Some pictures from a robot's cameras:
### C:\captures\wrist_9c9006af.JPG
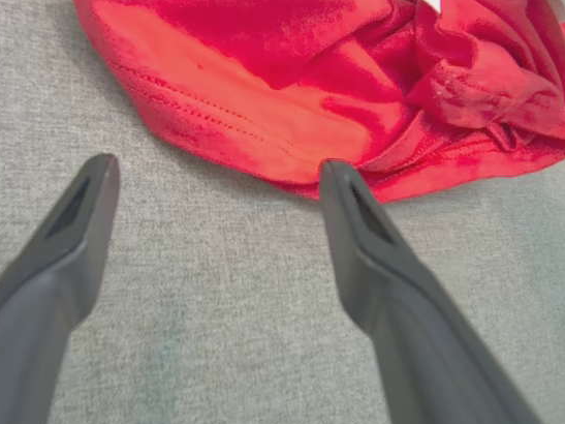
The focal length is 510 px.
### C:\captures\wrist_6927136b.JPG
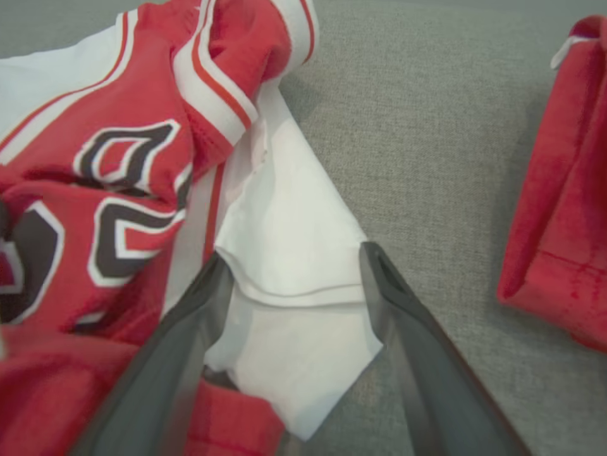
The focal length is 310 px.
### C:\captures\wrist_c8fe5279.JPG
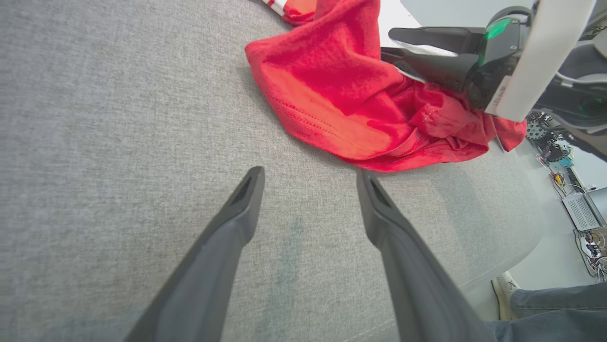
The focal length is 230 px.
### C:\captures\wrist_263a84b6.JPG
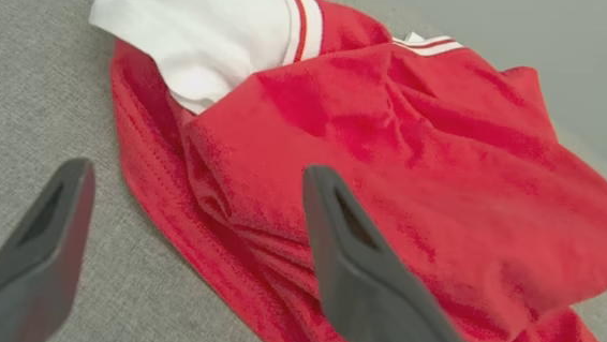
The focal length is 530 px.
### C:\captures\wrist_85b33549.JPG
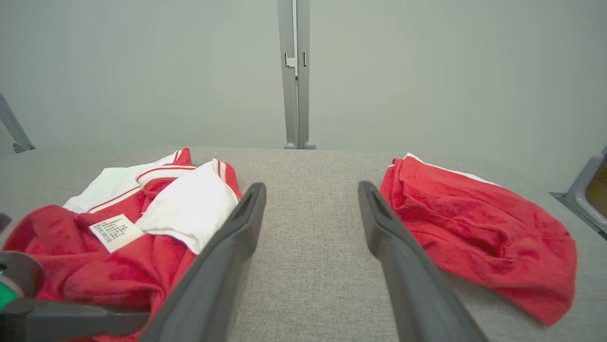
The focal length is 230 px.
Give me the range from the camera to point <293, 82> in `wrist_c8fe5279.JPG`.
It's 0.145 metres away.
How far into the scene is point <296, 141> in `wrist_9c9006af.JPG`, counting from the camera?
The depth is 0.172 metres.
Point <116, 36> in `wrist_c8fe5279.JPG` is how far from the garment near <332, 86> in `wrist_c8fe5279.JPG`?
Looks like 0.122 metres.
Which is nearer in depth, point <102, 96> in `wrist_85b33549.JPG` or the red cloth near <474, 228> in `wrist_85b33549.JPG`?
The red cloth near <474, 228> in `wrist_85b33549.JPG` is closest.
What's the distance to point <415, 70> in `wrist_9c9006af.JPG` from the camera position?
I'd estimate 0.207 metres.
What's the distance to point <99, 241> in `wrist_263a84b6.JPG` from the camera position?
That's 0.168 metres.
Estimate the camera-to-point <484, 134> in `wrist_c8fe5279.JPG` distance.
Depth: 0.194 metres.
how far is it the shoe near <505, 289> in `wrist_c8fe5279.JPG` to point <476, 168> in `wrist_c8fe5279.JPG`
They're about 0.786 metres apart.
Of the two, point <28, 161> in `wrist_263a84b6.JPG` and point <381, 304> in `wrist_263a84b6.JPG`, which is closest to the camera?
It looks like point <381, 304> in `wrist_263a84b6.JPG` is nearer.
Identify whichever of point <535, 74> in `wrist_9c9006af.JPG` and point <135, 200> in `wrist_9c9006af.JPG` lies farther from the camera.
point <535, 74> in `wrist_9c9006af.JPG`
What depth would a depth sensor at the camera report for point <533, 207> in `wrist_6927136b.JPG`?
It's roughly 0.098 metres from the lens.
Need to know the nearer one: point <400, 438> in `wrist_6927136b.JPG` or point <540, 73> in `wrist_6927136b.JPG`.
It's point <400, 438> in `wrist_6927136b.JPG`.
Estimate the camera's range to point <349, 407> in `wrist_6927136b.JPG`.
0.089 metres, roughly.
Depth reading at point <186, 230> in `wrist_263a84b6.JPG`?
It's 0.184 metres away.
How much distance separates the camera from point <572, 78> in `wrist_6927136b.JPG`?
0.110 metres, roughly.
